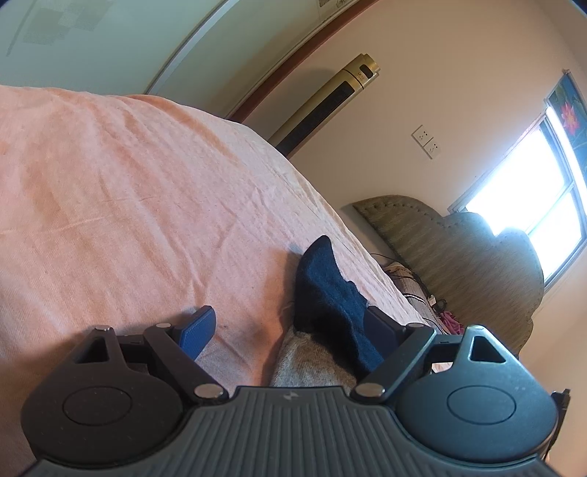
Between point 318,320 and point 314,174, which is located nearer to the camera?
point 318,320

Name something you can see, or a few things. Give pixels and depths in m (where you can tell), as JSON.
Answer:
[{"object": "bright window", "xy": [525, 197]}, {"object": "padded headboard", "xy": [458, 264], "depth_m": 1.344}, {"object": "gold tower appliance", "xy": [330, 103], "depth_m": 1.027}, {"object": "navy sleeve", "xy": [322, 286]}, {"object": "bedsheet", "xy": [128, 201], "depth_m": 0.154}]

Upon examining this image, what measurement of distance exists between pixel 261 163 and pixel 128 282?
367 mm

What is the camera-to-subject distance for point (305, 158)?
1316mm

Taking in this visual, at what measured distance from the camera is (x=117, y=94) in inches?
18.91

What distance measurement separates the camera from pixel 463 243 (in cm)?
130.6

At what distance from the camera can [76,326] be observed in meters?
0.083

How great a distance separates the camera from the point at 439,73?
1.065 metres

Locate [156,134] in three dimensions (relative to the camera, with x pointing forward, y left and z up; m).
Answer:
(0.236, 0.134, 0.110)

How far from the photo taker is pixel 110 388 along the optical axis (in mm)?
52

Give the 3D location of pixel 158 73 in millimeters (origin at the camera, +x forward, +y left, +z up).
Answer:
(545, 338, 440)

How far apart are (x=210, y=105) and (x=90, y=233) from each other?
1.116m

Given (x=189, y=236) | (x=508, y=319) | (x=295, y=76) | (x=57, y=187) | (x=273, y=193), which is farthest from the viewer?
(x=508, y=319)

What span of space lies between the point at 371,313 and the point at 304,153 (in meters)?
1.274

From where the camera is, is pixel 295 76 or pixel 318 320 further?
pixel 295 76

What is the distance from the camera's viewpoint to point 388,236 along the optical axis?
4.489 ft

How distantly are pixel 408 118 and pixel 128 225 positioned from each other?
4.592 feet

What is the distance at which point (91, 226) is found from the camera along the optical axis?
0.119 m
